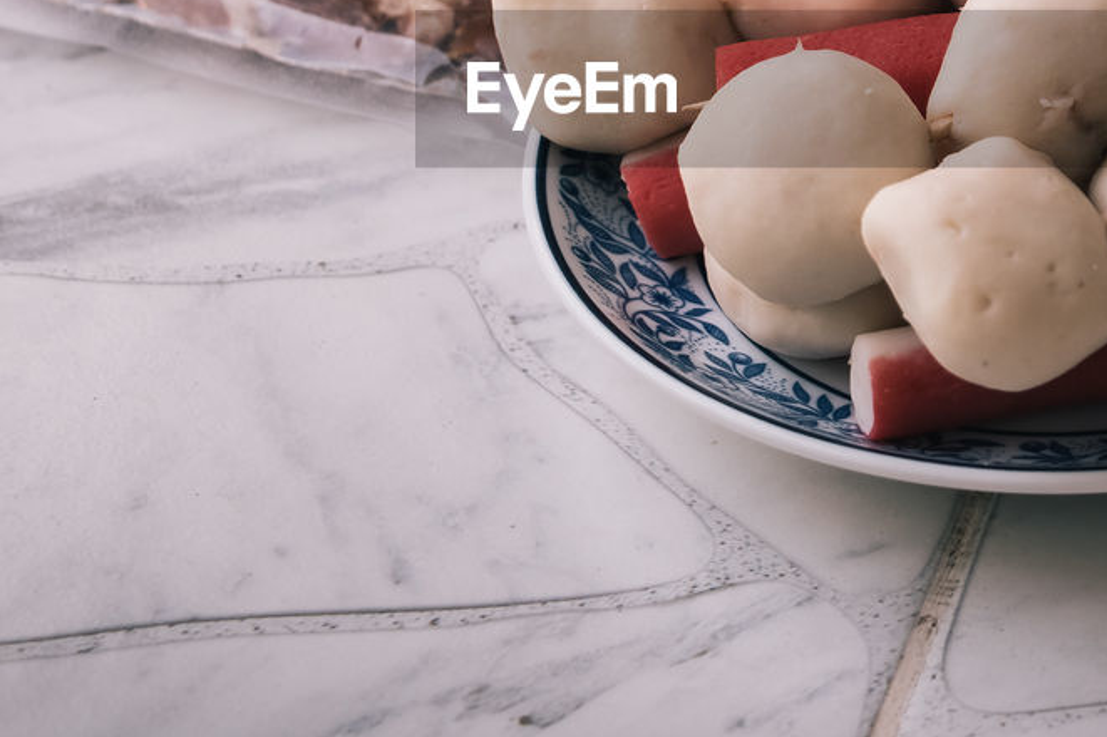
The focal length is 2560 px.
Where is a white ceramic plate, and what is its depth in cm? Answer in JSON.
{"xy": [1022, 449], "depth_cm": 38.4}
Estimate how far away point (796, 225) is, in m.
0.381
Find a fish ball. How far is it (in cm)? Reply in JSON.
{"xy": [997, 265], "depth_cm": 36.2}
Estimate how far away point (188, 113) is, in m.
0.515
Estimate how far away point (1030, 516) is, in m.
0.407
